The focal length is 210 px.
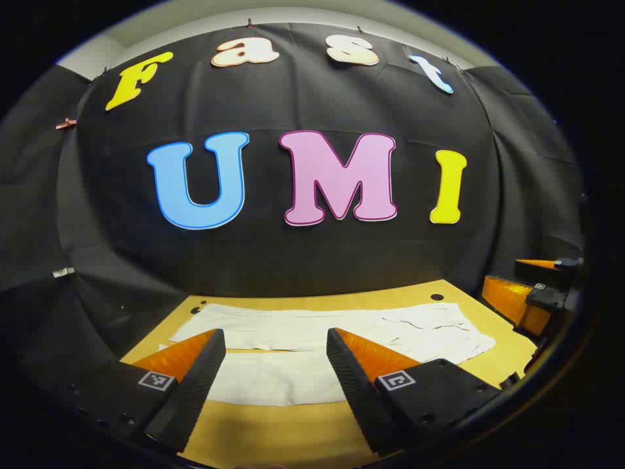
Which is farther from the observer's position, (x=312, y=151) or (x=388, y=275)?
(x=388, y=275)

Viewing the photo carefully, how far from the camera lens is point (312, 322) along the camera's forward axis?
1.876 feet

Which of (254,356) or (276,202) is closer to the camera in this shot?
(254,356)

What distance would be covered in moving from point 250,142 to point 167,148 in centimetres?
26.9

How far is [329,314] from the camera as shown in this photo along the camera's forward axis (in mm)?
606

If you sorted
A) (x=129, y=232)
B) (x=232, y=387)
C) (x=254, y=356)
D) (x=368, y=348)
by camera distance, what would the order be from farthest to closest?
(x=129, y=232) → (x=254, y=356) → (x=232, y=387) → (x=368, y=348)

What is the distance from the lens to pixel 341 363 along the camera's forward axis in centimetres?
11.0

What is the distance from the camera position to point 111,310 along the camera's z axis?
1.534 feet

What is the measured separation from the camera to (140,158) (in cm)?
46.3

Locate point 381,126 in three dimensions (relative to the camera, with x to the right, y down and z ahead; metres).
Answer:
(0.238, -0.388, 0.560)

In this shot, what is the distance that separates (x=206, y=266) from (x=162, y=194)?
0.31 m

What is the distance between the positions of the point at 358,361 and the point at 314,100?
2.247ft

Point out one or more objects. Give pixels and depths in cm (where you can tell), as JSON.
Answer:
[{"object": "trousers", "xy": [316, 339], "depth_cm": 49.6}, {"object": "table", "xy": [264, 430]}]

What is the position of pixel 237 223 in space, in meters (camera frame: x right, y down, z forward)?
(-0.216, -0.036, 0.577)

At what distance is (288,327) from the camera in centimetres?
54.8

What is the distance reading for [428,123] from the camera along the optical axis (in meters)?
0.56

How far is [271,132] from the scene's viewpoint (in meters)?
0.52

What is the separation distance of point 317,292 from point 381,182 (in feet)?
1.52
